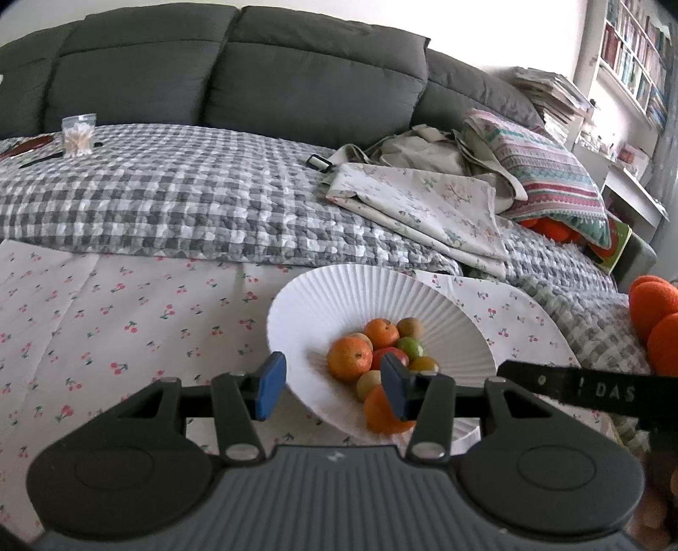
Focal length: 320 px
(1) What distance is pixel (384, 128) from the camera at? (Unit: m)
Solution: I'd estimate 0.767 meters.
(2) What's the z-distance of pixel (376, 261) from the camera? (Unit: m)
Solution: Somewhere near 0.396 meters.
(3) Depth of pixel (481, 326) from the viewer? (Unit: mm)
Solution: About 366 millimeters from the camera.
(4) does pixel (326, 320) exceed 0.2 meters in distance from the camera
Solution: yes
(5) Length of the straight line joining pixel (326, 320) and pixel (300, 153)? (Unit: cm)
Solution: Straight line: 49.5 centimeters.
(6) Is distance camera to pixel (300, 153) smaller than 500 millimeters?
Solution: no
